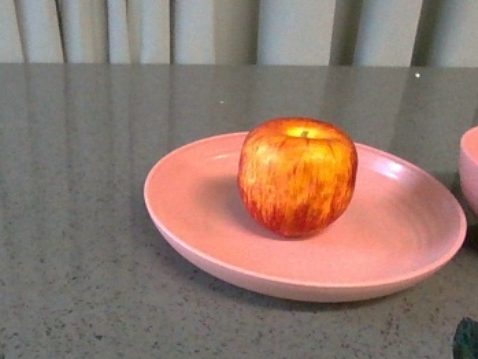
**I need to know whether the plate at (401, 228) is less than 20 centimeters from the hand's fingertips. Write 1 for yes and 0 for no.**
0

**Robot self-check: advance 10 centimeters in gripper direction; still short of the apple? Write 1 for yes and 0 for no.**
1

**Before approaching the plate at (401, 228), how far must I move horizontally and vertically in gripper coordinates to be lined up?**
right by 14.3 centimeters and down by 11.3 centimeters

